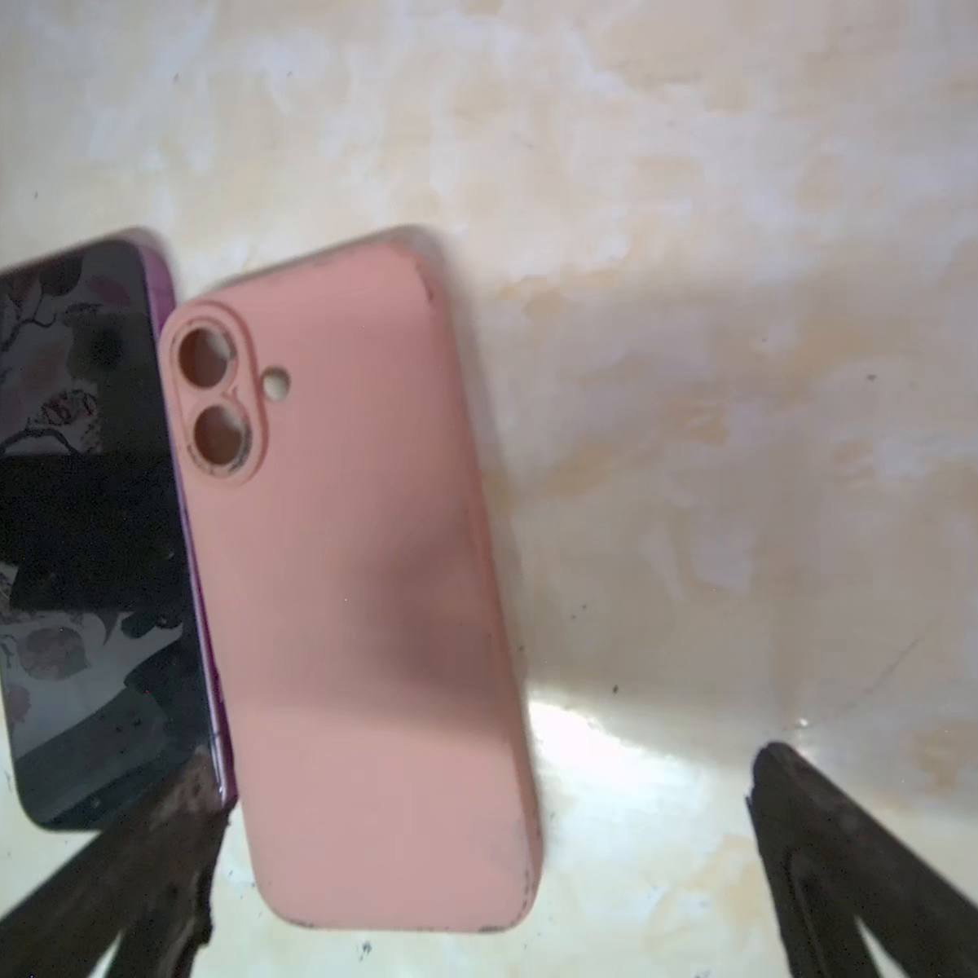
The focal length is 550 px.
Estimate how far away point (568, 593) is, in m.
0.126
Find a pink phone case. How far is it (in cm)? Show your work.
Pixel: (337, 514)
Edge pixels: (290, 266), (412, 929)
Span in the image = √((412 - 290)² + (929 - 266)²) = 674 px
Physical span ≈ 15.1 cm
Distance = focal length × physical span / span in the image = 550 × 15.1 / 674 = 12.3 cm
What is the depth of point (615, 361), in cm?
12.0
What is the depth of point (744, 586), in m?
0.116
